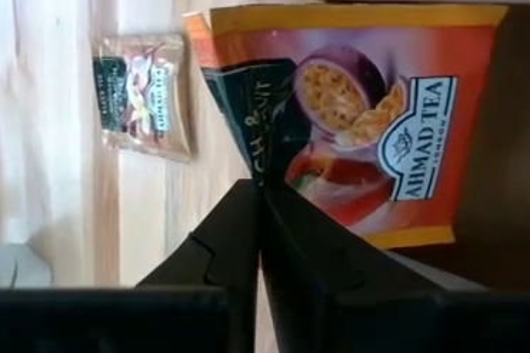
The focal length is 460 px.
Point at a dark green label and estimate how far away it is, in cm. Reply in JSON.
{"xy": [249, 86], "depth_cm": 10.1}
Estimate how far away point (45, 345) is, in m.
0.035
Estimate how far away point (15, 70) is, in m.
0.363
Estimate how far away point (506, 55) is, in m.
0.132
